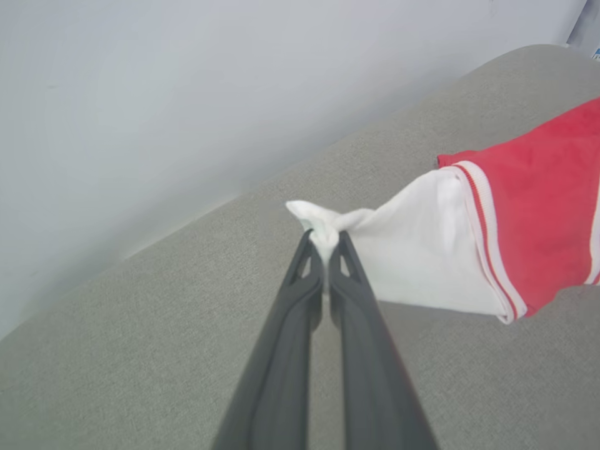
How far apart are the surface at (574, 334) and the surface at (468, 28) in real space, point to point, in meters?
0.690 meters
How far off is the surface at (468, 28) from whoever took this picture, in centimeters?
64.5 centimeters
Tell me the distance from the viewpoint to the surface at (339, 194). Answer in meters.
0.419 meters
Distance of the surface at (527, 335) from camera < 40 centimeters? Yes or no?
Yes
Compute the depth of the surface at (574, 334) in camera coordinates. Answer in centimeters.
27.3 centimeters
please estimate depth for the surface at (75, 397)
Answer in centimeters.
34.3 centimeters
